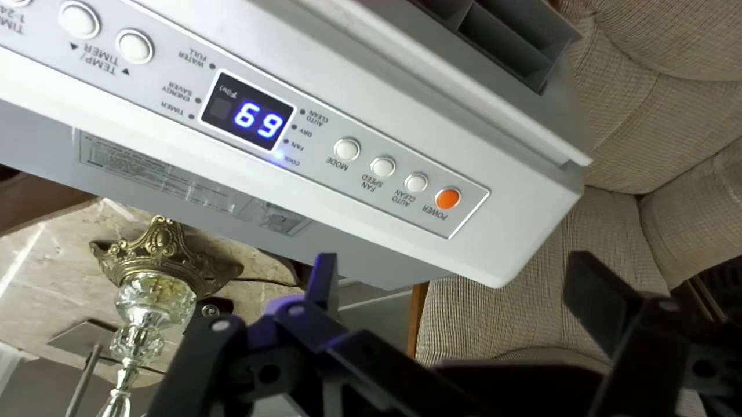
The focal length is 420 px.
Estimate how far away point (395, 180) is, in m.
0.271
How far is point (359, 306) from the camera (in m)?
1.487
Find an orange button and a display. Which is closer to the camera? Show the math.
Orange button: pixel (447, 198), depth ≈ 28.7 cm
Display: pixel (243, 112), depth ≈ 22.8 cm
Depths: 22.8 < 28.7
Closer to the camera: display
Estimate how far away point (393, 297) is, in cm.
147.0
